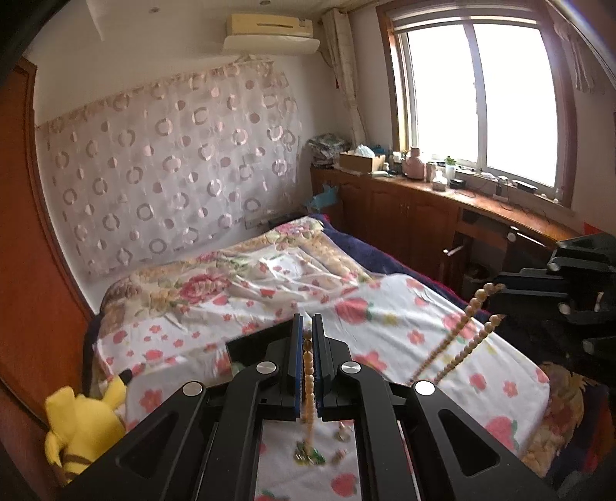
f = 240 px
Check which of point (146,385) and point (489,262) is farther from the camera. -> That's point (489,262).
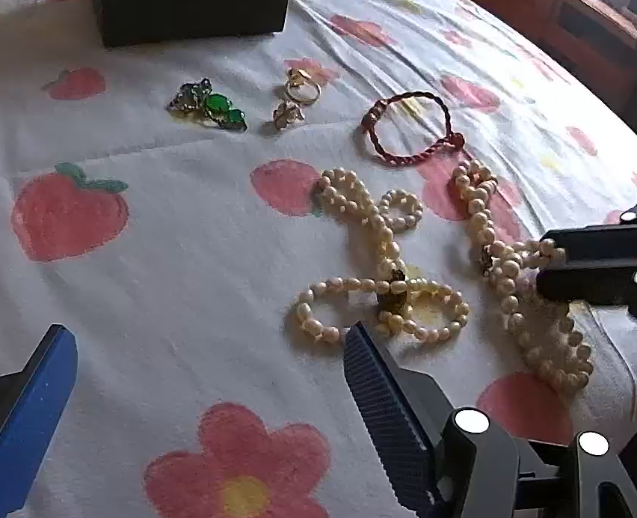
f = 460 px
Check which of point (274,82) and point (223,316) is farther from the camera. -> That's point (274,82).
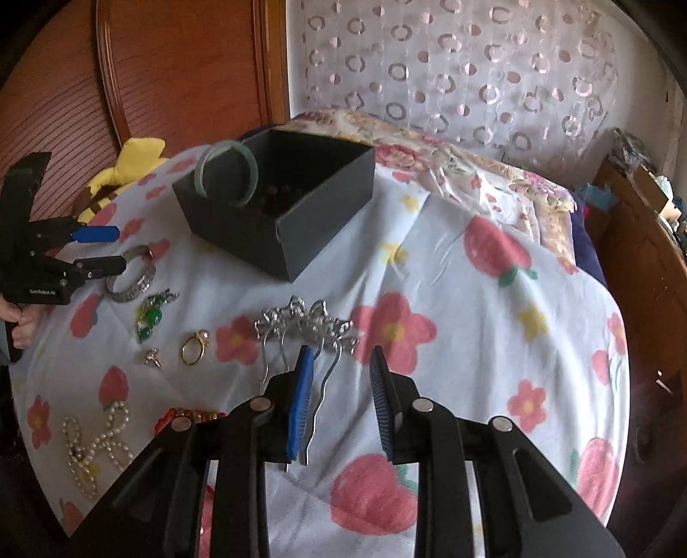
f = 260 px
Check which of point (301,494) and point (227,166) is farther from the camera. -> That's point (227,166).
